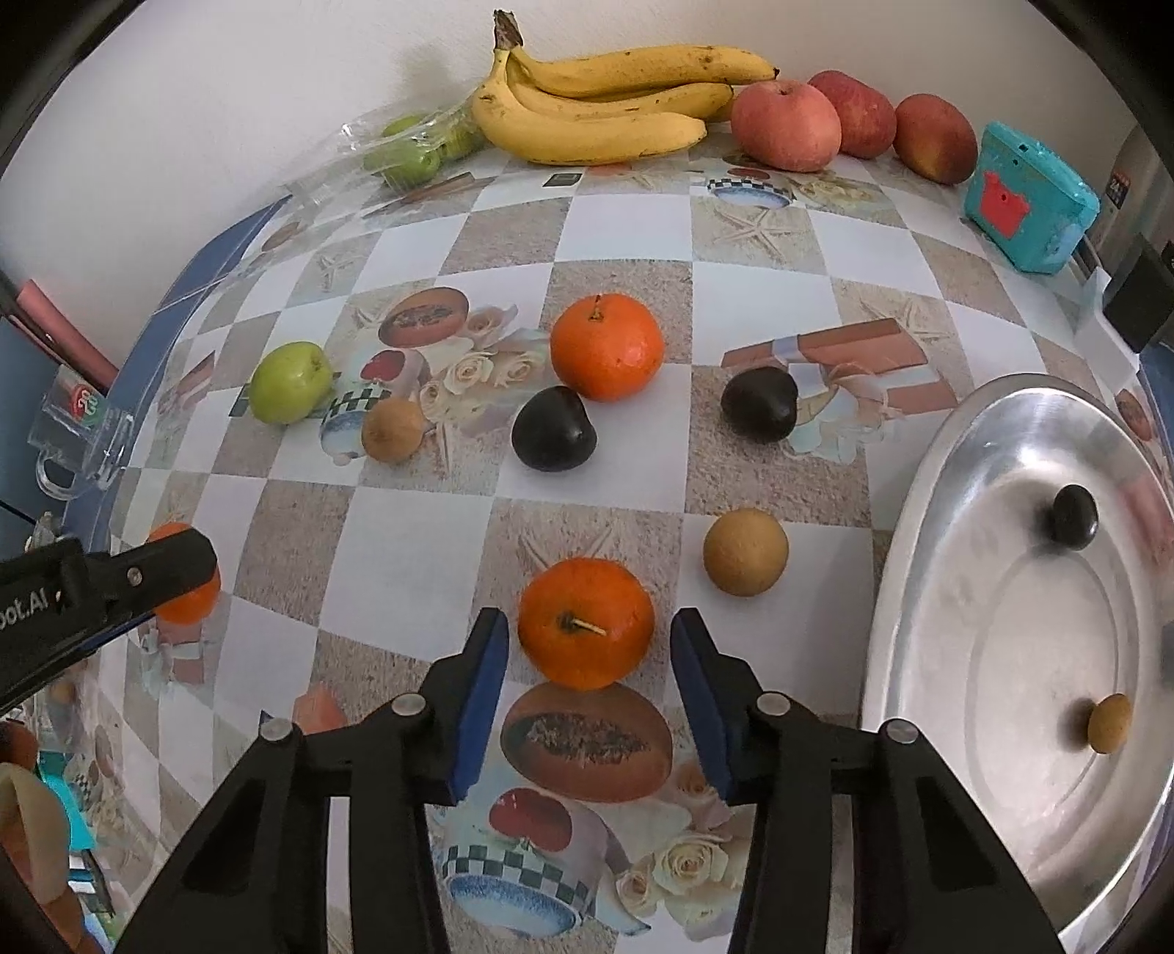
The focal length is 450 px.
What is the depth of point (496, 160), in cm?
26.7
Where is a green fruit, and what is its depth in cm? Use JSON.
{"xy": [290, 382], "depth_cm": 17.1}
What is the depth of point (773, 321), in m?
0.167
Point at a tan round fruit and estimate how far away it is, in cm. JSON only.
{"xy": [745, 552], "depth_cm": 11.7}
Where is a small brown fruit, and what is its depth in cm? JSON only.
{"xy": [393, 430], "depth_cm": 15.8}
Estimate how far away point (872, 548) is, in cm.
12.9
